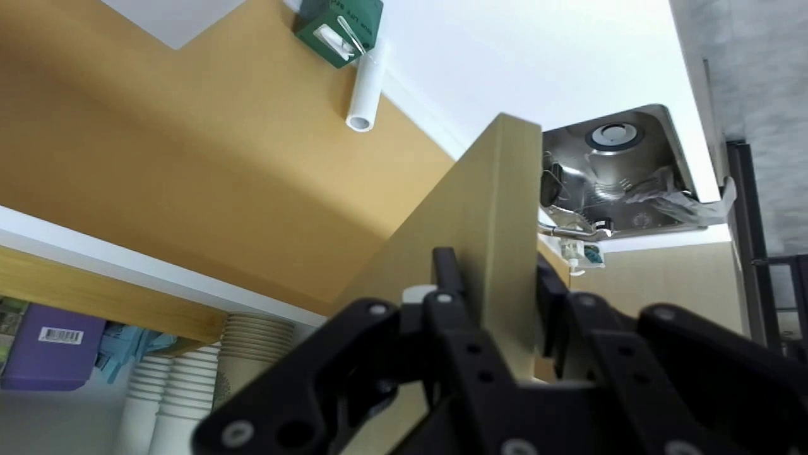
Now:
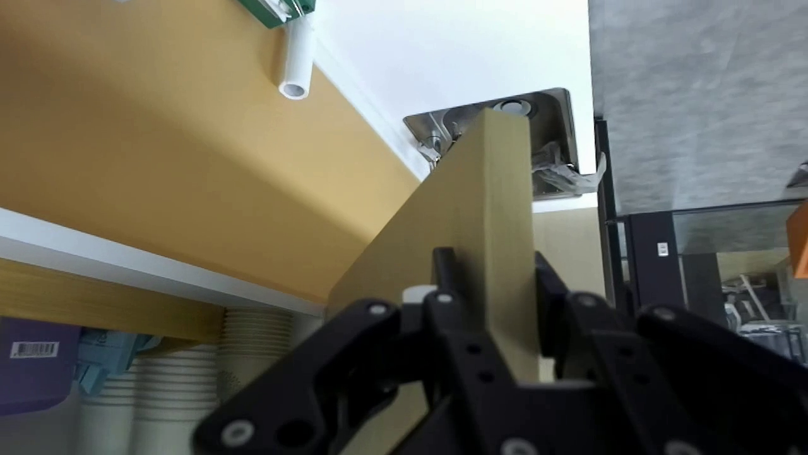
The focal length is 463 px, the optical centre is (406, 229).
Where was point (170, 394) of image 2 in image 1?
[187, 393]
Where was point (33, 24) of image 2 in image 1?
[121, 76]
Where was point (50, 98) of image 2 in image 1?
[130, 134]
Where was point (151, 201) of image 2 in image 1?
[214, 222]
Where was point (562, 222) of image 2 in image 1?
[687, 258]
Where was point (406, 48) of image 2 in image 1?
[478, 76]
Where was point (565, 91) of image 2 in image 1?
[663, 107]
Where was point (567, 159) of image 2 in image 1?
[682, 185]
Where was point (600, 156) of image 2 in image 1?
[727, 181]
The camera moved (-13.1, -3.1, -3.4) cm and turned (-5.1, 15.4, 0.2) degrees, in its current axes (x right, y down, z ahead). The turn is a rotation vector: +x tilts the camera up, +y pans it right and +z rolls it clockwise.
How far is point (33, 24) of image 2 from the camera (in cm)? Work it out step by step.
In image 1: (121, 76)
Lens distortion: small
Without the rotation = (121, 76) rotated by (5.1, -15.4, -0.2) degrees = (-110, -16)
Disparity in x = -110 - 33 = -143 px
Pixels from centre = -110 - 406 = -516 px
Depth = (focal length · move right - pixels from centre · move ahead) / disparity = (463 · (-13.1) - (-516) · (-3.4)) / (-143) = (-6065.3 - 1754.4) / (-143) = -7819.7 / (-143) = 54.7 cm
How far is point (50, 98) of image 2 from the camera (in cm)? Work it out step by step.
In image 1: (130, 134)
Lens distortion: small
Without the rotation = (130, 134) rotated by (5.1, -15.4, -0.2) degrees = (-89, 62)
Disparity in x = -89 - 50 = -139 px
Pixels from centre = -89 - 406 = -495 px
Depth = (focal length · move right - pixels from centre · move ahead) / disparity = (463 · (-13.1) - (-495) · (-3.4)) / (-139) = (-6065.3 - 1683) / (-139) = -7748.3 / (-139) = 55.7 cm
